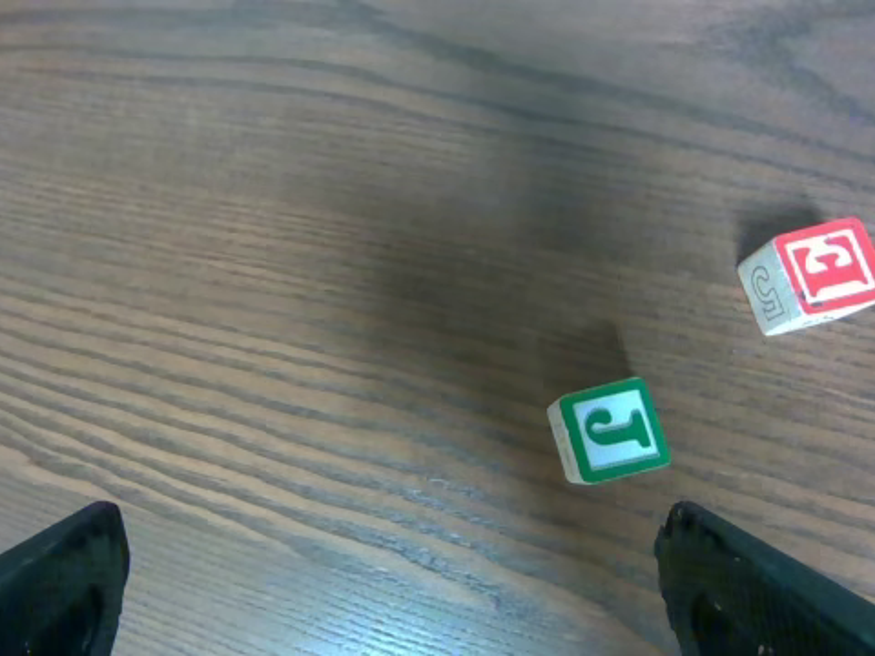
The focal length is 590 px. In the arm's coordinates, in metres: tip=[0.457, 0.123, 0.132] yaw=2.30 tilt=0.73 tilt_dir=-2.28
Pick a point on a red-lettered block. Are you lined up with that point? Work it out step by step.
Red-lettered block: at (813, 279)
Where the gripper would land if lowered straight down: (425, 510)
Offset right in the image: about 0.134 m
Offset up in the image: about 0.078 m
Image right, in the arm's axes = (cos(yaw), sin(yaw)) = (cos(2.30), sin(2.30)) = (-0.666, 0.746)
Image up, in the arm's axes = (-sin(yaw), cos(yaw)) = (-0.746, -0.666)
Move = offset right * image right + offset up * image up = 0.134 * (-0.666, 0.746) + 0.078 * (-0.746, -0.666) = (-0.147, 0.048) m
Target = tip + move = (0.457, 0.123) + (-0.147, 0.048) = (0.310, 0.171) m
Length of the move = sqrt((-0.147)^2 + 0.048^2) = 0.155 m
Lined up (within 0.02 m)? 0.155 >= 0.02, so no
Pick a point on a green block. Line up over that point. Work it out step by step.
Green block: at (604, 418)
Where the gripper would land if lowered straight down: (425, 510)
Offset right in the image: about 0.062 m
Offset up in the image: about 0.032 m
Image right, in the arm's axes = (cos(yaw), sin(yaw)) = (cos(2.30), sin(2.30)) = (-0.666, 0.746)
Image up, in the arm's axes = (-sin(yaw), cos(yaw)) = (-0.746, -0.666)
Move = offset right * image right + offset up * image up = 0.062 * (-0.666, 0.746) + 0.032 * (-0.746, -0.666) = (-0.065, 0.025) m
Target = tip + move = (0.457, 0.123) + (-0.065, 0.025) = (0.392, 0.148) m
Length of the move = sqrt((-0.065)^2 + 0.025^2) = 0.070 m
Lined up before moving (within 0.02 m)? 0.070 >= 0.02, so no
